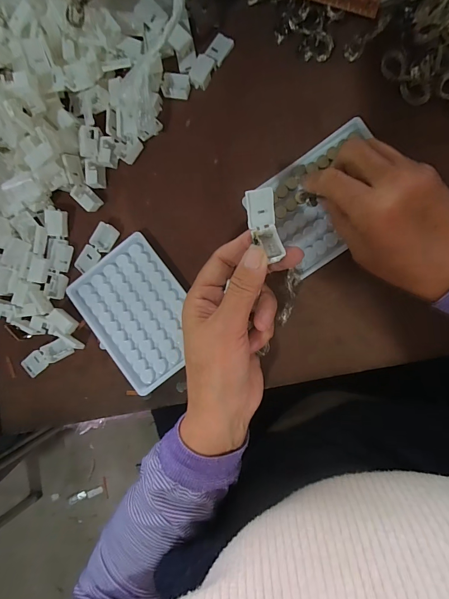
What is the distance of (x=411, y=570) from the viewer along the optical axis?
0.180 metres

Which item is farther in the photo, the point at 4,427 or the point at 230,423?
the point at 4,427

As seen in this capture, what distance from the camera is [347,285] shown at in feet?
0.982

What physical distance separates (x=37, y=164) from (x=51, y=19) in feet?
0.438

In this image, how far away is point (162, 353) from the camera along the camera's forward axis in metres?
0.313

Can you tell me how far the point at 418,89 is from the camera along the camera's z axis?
29.2 centimetres

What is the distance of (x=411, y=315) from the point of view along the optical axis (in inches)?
11.30

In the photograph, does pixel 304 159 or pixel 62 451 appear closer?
pixel 304 159

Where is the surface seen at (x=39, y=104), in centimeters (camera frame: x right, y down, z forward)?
(-17.0, -17.8, 29.7)

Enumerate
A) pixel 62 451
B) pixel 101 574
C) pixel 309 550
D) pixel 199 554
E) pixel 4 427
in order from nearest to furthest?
pixel 309 550
pixel 199 554
pixel 101 574
pixel 4 427
pixel 62 451

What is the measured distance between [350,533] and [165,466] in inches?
5.28

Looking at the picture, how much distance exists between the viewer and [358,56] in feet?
1.001

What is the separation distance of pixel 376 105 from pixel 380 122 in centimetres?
1.7

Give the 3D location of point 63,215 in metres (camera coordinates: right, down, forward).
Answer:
(-0.162, -0.084, 0.326)

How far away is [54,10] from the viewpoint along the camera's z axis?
0.288 meters

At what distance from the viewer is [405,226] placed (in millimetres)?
218

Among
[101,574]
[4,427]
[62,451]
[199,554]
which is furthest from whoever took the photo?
[62,451]

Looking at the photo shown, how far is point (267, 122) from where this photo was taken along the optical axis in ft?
1.028

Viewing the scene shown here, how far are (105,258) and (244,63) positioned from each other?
23.7 cm

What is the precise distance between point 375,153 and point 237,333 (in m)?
0.165

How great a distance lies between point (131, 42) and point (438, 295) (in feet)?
1.156

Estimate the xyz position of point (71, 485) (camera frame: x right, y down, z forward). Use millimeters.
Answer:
(-537, 653, 1140)
